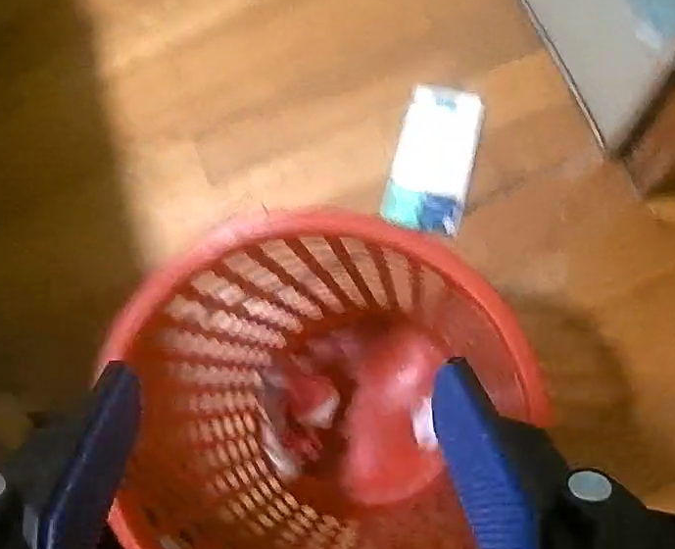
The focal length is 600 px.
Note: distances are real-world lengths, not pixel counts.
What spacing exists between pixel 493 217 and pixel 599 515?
20.54 inches

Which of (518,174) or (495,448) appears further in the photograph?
(518,174)

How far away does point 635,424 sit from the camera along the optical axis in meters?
0.525

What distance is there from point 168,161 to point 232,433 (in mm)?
314

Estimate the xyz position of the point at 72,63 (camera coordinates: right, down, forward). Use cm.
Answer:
(-34.5, -27.3, 69.9)

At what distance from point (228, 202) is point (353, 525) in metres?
0.352

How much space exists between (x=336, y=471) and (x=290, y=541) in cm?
9.8

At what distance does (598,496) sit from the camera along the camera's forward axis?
8.0 cm

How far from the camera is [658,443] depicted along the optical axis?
0.517 m

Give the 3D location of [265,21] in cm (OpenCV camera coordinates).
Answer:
(-8.0, -29.2, 65.1)

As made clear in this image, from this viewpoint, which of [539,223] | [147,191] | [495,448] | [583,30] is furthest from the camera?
[147,191]

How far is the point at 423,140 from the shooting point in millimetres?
599

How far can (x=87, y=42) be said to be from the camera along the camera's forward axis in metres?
0.697

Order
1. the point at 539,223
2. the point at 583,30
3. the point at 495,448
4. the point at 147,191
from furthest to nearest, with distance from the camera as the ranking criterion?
the point at 147,191, the point at 539,223, the point at 583,30, the point at 495,448

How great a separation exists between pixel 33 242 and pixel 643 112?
67.1 centimetres

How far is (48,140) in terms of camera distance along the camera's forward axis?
688 millimetres

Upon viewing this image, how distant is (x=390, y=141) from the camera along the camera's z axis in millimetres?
605

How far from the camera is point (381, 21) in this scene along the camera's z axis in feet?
2.045

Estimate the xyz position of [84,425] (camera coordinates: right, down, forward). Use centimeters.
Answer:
(-4.1, 2.6, 9.2)

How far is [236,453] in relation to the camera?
51.7cm

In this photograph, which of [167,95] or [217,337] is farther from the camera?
[167,95]

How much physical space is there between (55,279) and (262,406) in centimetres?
30.7

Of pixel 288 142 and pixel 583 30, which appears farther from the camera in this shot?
pixel 288 142
